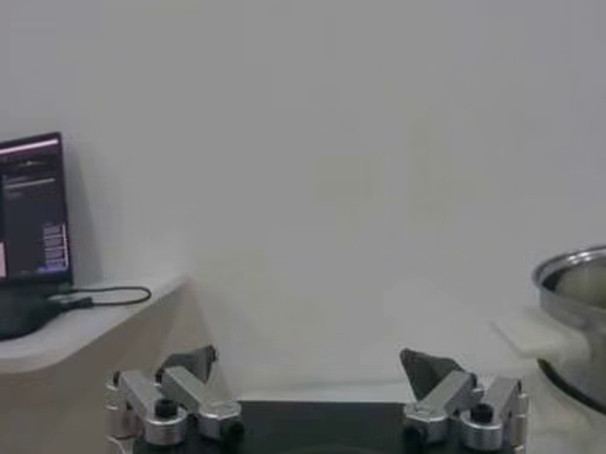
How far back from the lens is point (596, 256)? 48.9 centimeters
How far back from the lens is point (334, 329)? 76.0 centimeters
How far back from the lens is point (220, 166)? 78.1 centimeters
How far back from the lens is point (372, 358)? 75.1 centimeters
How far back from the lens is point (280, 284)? 77.2 centimeters
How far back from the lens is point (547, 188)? 69.3 centimeters
